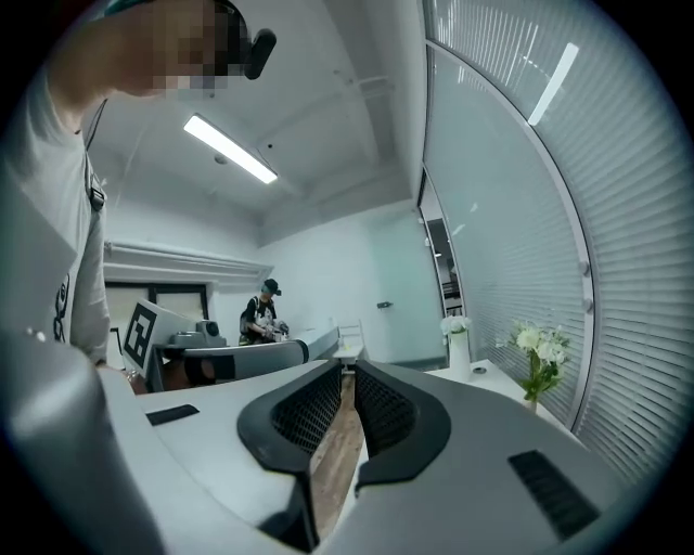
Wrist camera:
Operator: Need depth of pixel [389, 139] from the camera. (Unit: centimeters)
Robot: roughly 216.3 centimeters
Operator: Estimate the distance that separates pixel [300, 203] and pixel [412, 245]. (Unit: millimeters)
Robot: roughly 2225 millimeters
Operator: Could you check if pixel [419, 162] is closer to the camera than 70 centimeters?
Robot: no
